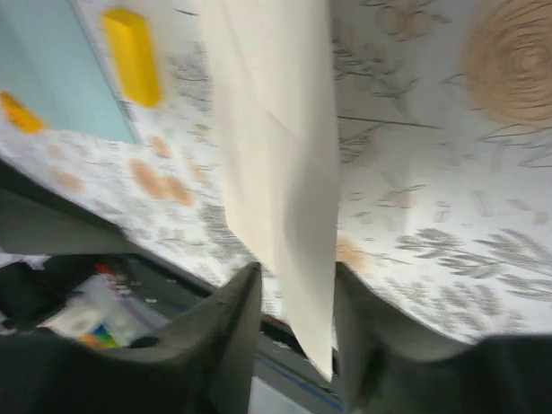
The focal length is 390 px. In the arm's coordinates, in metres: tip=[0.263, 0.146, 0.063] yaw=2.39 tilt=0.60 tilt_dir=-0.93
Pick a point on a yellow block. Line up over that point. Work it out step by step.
Yellow block: at (127, 27)
Where the gripper would land: (368, 183)
Offset right in the image: about -0.141 m
Offset up in the image: about 0.050 m
Image right, in the arm's axes = (cos(yaw), sin(yaw)) = (cos(2.39), sin(2.39)) = (-0.731, 0.683)
Image up, in the arm's axes = (-sin(yaw), cos(yaw)) = (-0.683, -0.731)
Move = offset right * image right + offset up * image up = -0.141 * (-0.731, 0.683) + 0.050 * (-0.683, -0.731) = (0.069, -0.133) m
Goal = tip + move = (0.263, 0.146) + (0.069, -0.133) = (0.332, 0.013) m
Distance to move = sqrt(0.069^2 + (-0.133)^2) = 0.150 m
Lined up before the move (within 0.02 m)? 0.150 >= 0.02, so no
